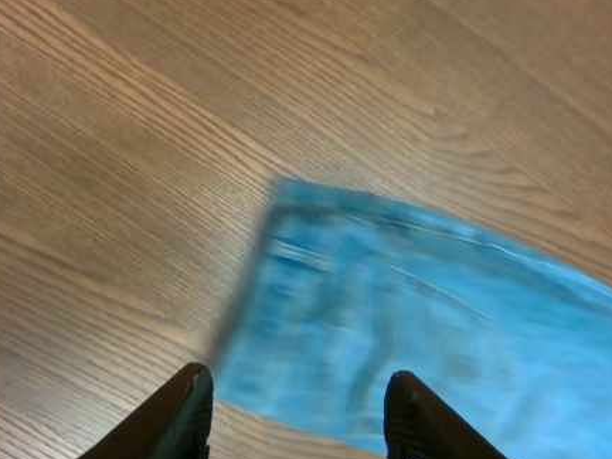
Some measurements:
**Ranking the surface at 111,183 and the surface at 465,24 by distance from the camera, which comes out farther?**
surface at 465,24

